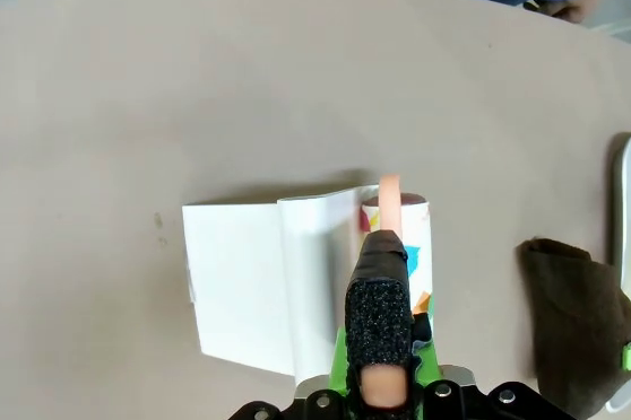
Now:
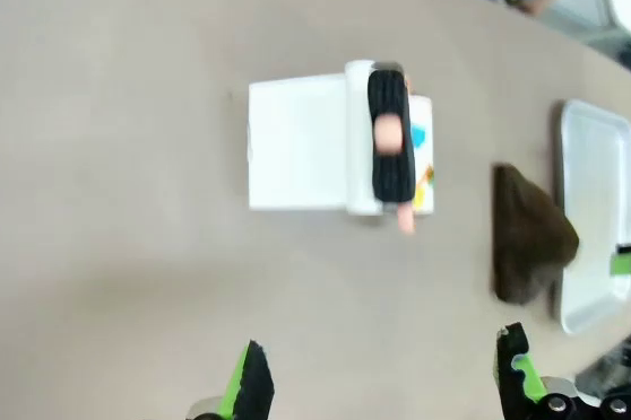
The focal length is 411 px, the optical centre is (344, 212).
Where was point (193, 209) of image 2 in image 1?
[138, 358]
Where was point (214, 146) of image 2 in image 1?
[148, 287]
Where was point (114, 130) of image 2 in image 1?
[38, 279]
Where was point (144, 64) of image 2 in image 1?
[53, 198]
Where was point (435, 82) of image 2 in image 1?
[449, 149]
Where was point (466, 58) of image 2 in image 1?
[493, 103]
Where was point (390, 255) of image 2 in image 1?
hidden
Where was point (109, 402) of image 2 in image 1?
out of view
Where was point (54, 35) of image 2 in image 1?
out of view
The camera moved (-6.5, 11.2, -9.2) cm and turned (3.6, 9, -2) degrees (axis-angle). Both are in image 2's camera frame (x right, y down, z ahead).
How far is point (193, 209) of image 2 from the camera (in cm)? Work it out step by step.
Same point in image 1: (138, 358)
Lens distortion: too large to triangulate
Estimated depth ~ 30.7 cm
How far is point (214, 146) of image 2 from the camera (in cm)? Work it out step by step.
Same point in image 1: (148, 287)
Lens distortion: too large to triangulate
Estimated depth ~ 31.3 cm
